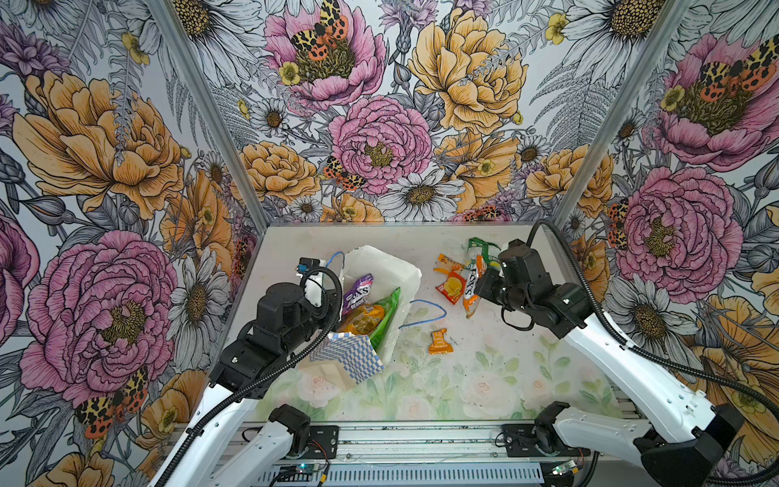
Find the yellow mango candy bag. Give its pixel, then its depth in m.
(366, 317), 0.839 m
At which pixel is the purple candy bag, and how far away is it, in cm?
(357, 294), 86.8 cm
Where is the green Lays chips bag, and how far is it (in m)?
(390, 304), 0.841 m
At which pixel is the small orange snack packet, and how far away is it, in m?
(438, 345), 0.905 m
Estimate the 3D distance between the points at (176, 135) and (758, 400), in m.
1.189
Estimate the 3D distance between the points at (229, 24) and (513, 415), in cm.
121.7
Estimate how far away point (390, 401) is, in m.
0.817
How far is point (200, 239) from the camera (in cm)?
87.1
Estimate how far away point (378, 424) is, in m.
0.797
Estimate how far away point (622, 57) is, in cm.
82.6
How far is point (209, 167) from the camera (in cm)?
90.6
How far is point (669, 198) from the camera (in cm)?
76.9
